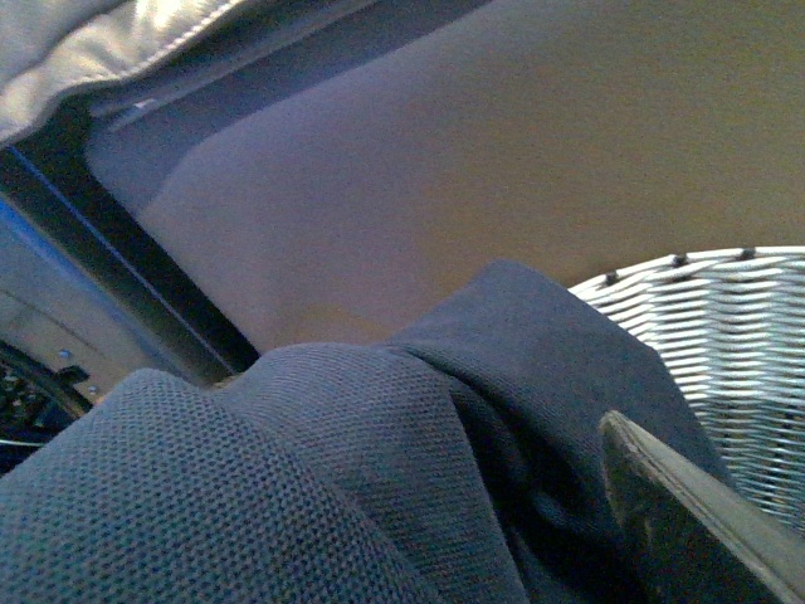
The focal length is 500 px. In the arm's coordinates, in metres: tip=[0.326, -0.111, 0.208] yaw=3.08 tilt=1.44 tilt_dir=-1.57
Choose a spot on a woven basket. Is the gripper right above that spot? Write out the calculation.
Woven basket: pixel (720, 313)
Spot straight below the gripper: (442, 420)
Gap right in the picture ≈ 0.126 m
Gap up in the picture ≈ 0.171 m
Picture right, in the arm's axes = (cos(yaw), sin(yaw)) = (cos(3.08), sin(3.08)) = (-0.998, 0.062)
Picture up, in the arm's axes = (-sin(yaw), cos(yaw)) = (-0.062, -0.998)
Move = gap right × picture right + gap up × picture up = 0.126 × (-0.998, 0.062) + 0.171 × (-0.062, -0.998) = (-0.136, -0.163) m
Target = tip + move = (0.326, -0.111) + (-0.136, -0.163) = (0.190, -0.274) m
Length of the move = √((-0.136)² + (-0.163)²) = 0.212 m
Lined up (within 0.02 m)? 0.212 ≥ 0.02, so no
